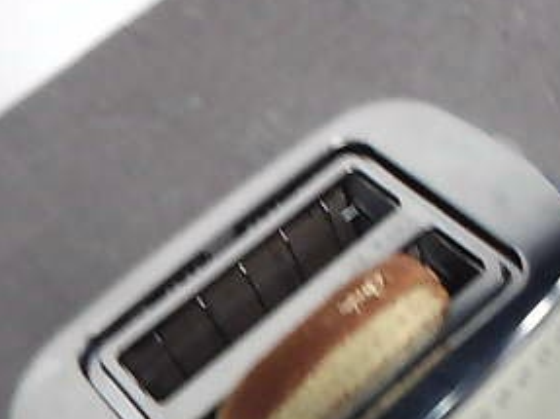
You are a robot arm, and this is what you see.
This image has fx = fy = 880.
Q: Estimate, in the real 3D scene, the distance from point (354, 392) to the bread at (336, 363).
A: roughly 2.2 cm
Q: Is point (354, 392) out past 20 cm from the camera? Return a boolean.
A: true
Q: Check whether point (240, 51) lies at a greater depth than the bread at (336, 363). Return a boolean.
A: true
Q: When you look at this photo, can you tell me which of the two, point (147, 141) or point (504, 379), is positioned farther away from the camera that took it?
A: point (147, 141)
